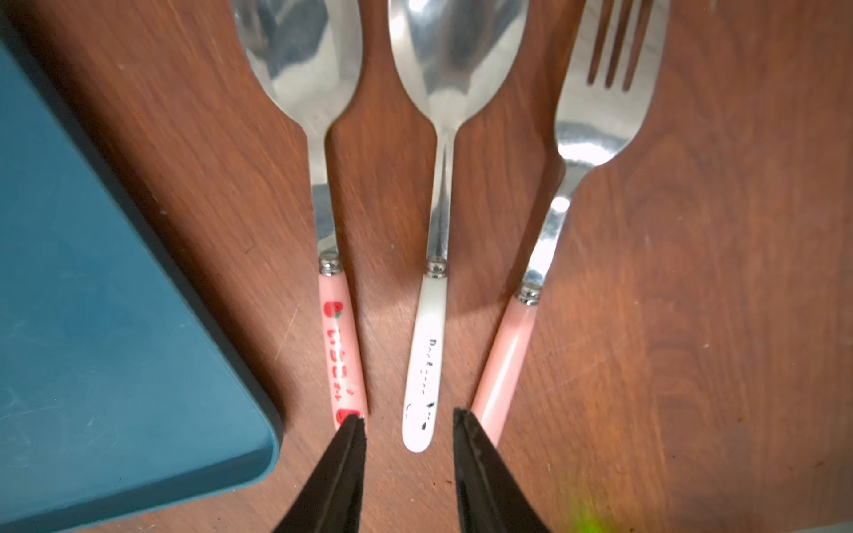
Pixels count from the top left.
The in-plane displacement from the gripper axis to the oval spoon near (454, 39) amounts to 1.1 cm right and 10.2 cm up.
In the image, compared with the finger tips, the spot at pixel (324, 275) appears higher.
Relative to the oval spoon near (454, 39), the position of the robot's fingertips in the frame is lower.
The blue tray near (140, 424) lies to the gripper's left.
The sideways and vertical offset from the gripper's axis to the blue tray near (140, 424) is 13.5 cm left and 4.5 cm down.
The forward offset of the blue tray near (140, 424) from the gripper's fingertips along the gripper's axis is 3.4 cm.
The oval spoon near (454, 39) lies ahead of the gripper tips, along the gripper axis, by 3.6 cm.
